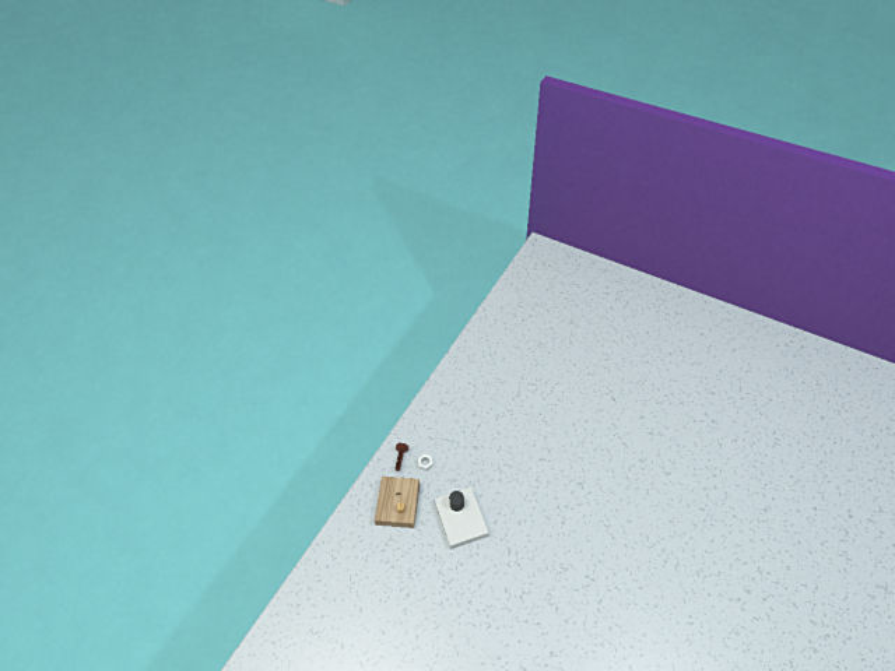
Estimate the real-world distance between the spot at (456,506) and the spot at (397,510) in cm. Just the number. 8
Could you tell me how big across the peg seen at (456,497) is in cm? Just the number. 2
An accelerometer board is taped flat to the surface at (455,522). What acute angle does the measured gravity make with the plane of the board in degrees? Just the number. 90
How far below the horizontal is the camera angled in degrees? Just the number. 52
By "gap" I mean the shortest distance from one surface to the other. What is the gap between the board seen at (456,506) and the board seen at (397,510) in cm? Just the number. 2
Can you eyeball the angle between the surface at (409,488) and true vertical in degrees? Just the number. 89
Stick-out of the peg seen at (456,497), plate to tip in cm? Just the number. 2
